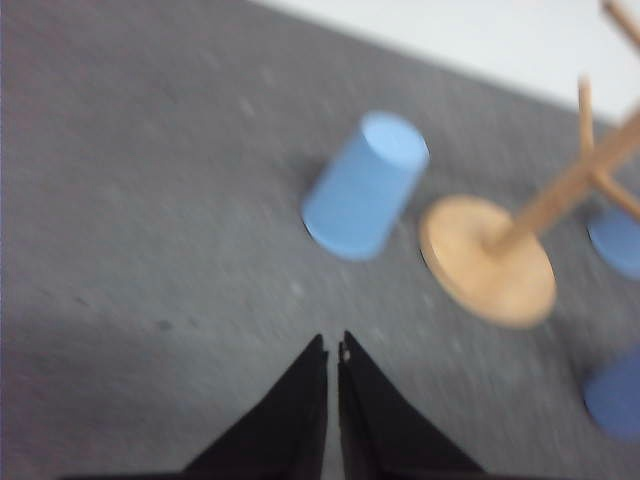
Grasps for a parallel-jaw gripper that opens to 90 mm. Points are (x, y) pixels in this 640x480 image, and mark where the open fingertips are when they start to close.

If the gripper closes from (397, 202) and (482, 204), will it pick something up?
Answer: No

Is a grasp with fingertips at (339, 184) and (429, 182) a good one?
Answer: Yes

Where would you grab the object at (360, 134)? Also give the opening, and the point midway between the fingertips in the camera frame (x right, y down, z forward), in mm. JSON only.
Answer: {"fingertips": [[330, 146], [421, 198]], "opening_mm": 86, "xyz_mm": [35, -55, 375]}

